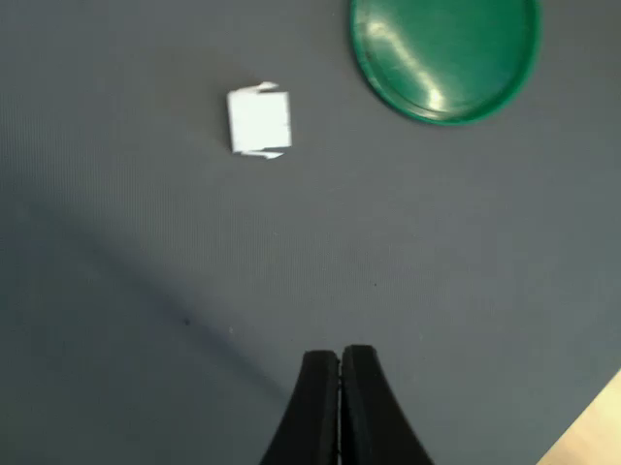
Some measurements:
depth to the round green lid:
10.5 inches
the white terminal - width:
1.0 inches
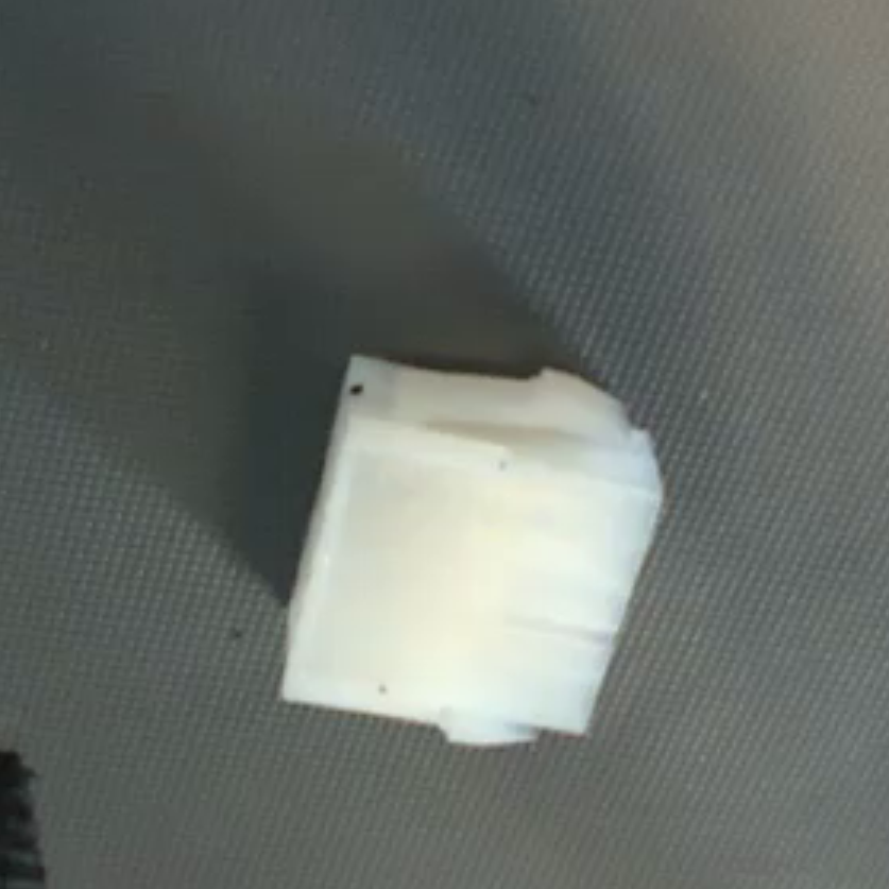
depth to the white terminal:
5.6 inches
